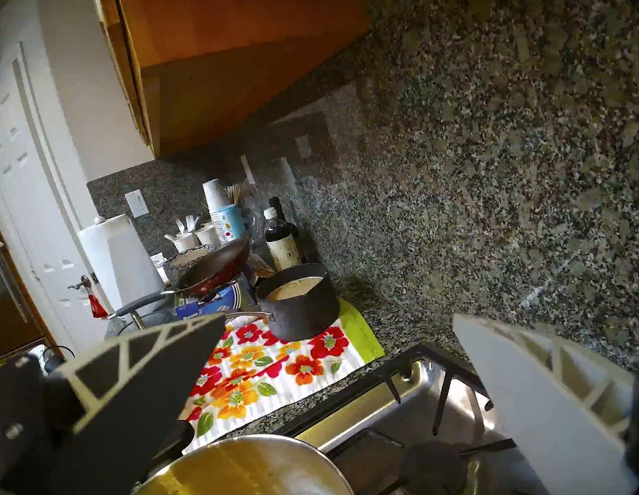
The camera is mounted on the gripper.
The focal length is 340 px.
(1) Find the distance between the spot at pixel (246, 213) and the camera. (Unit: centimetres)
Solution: ~137.9 cm
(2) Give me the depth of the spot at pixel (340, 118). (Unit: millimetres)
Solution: ~543 mm
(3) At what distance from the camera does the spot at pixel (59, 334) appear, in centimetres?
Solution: ~193.8 cm
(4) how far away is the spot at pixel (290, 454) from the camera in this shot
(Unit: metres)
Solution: ~0.263 m
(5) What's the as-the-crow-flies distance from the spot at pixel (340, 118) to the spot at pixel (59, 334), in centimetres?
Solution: ~230.9 cm
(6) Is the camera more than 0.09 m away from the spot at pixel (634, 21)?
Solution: yes
